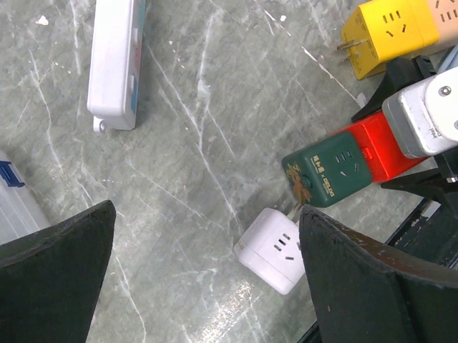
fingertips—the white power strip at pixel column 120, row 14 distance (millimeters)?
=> 195 millimeters
